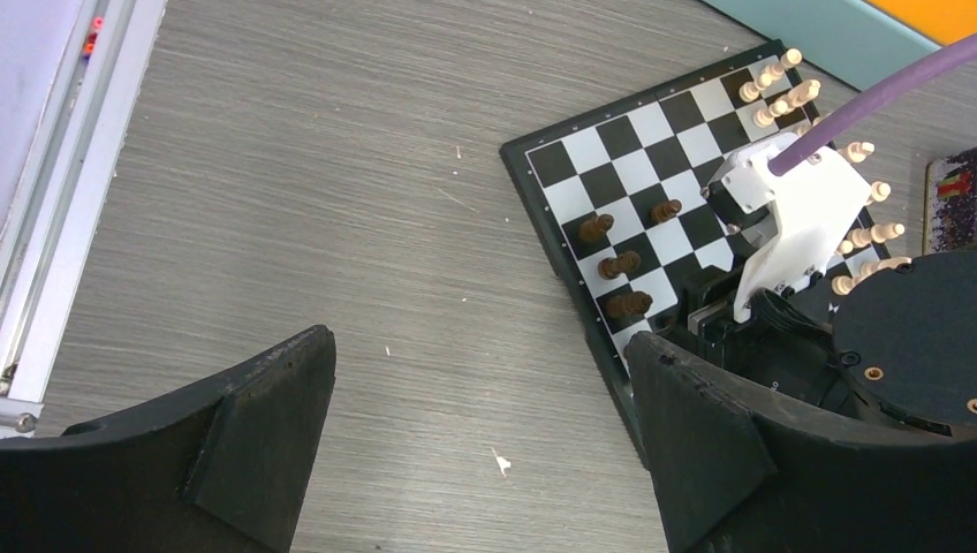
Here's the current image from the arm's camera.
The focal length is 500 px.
Can you tell me the distance from the gripper's fingers to the checkered board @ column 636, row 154? The gap is 0.311 m.
Are the gripper fingertips closer than 0.5 m to the dark pawn @ column 598, row 225? yep
